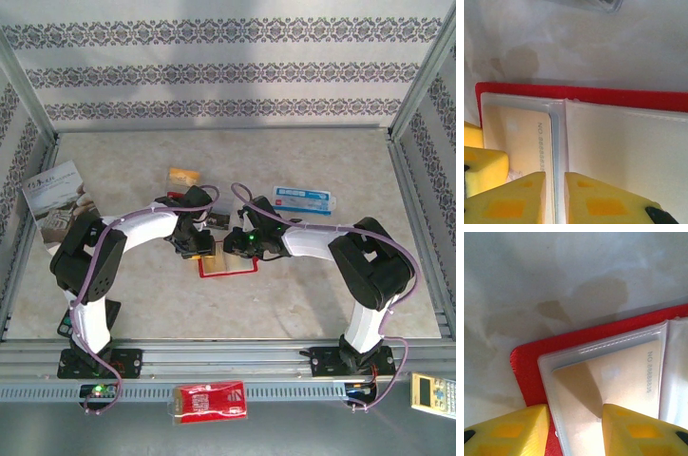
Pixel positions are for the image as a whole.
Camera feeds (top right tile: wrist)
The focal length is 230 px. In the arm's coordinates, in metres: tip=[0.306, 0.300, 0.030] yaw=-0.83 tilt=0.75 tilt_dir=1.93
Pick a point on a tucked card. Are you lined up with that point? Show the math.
Tucked card: at (522, 129)
Where the gripper would land, going straight down: (575, 170)
Error right in the picture: about -0.031 m
Error up in the picture: about 0.013 m
Picture right, in the arm's axes = (cos(yaw), sin(yaw)) = (cos(-0.83), sin(-0.83)) = (0.675, -0.738)
Picture up, in the arm's axes = (-sin(yaw), cos(yaw)) = (0.738, 0.675)
Move = error right * picture right + error up * picture up = -0.031 * (0.675, -0.738) + 0.013 * (0.738, 0.675) = (-0.011, 0.032) m
Target = tip + move = (0.306, 0.300) + (-0.011, 0.032) = (0.295, 0.332) m
Distance to move = sqrt((-0.011)^2 + 0.032^2) = 0.034 m
Lined up (within 0.02 m)? 0.034 >= 0.02, so no
